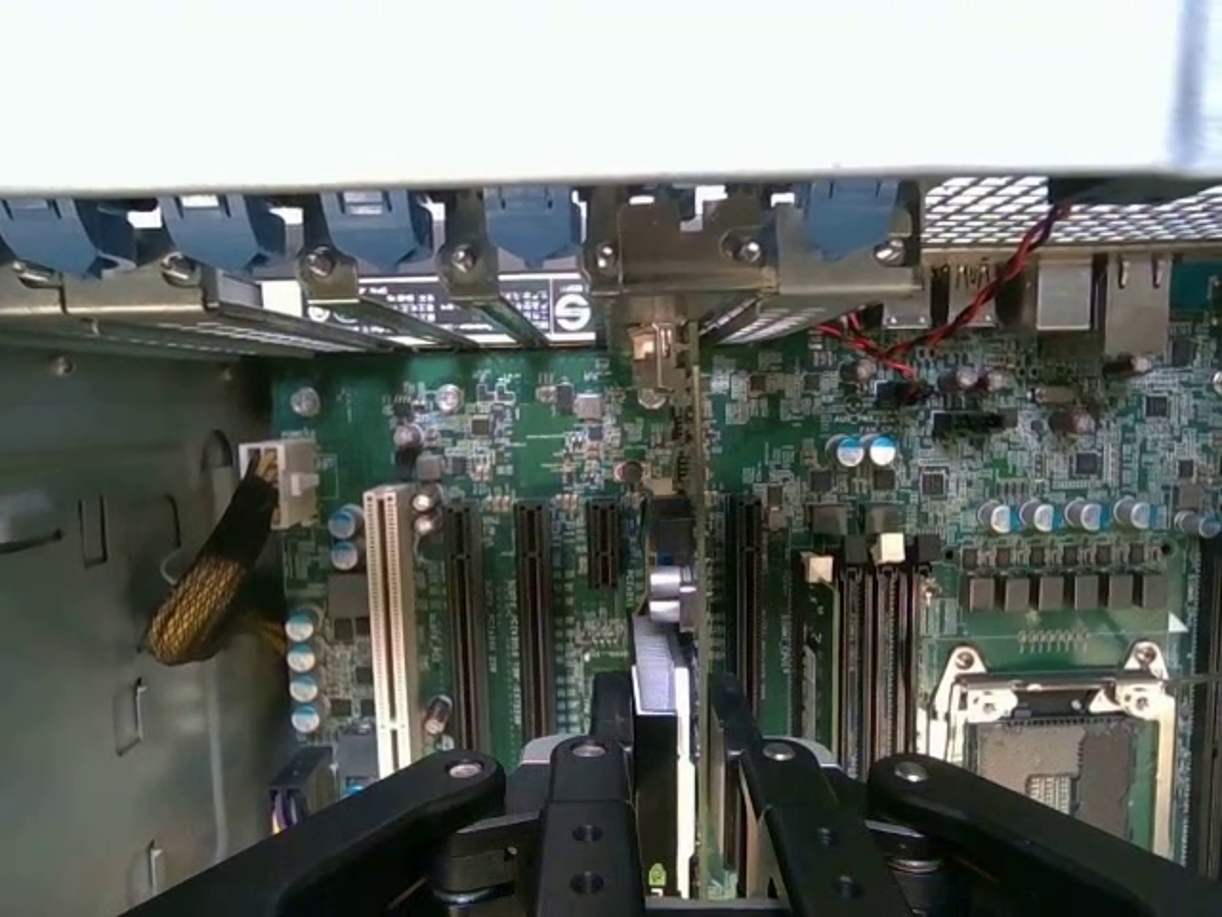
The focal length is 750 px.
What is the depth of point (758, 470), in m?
0.220
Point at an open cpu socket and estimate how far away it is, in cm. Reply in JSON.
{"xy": [1058, 738], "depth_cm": 22.5}
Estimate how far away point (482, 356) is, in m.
0.216
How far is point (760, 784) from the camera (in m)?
0.097
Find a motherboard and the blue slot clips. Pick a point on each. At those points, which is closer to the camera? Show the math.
Motherboard: pixel (554, 409), depth ≈ 21.8 cm
Blue slot clips: pixel (535, 220), depth ≈ 9.6 cm
Comparison: 9.6 < 21.8
Answer: blue slot clips
